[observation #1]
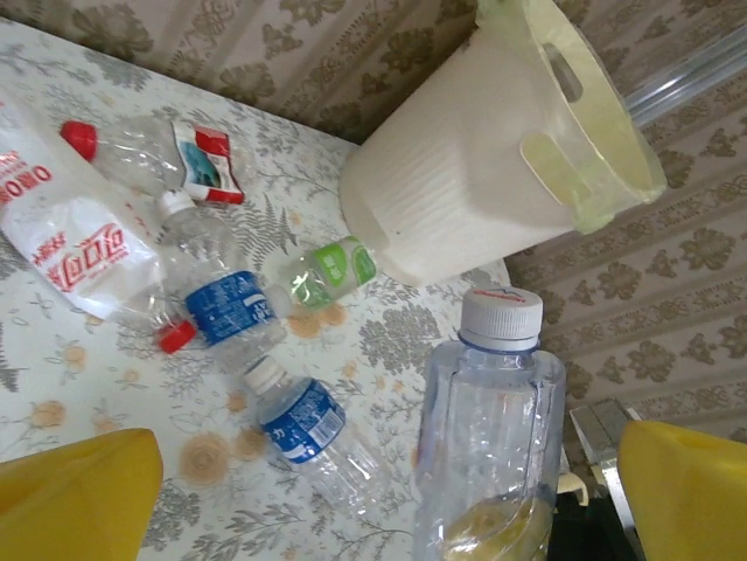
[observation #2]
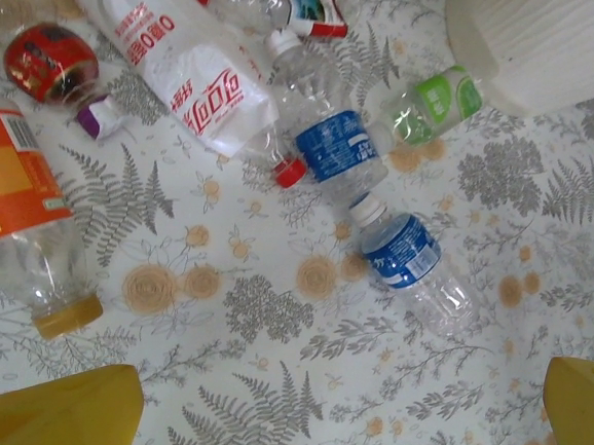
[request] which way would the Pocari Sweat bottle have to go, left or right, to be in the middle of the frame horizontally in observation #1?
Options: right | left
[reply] right
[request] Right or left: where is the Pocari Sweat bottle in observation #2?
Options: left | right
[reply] right
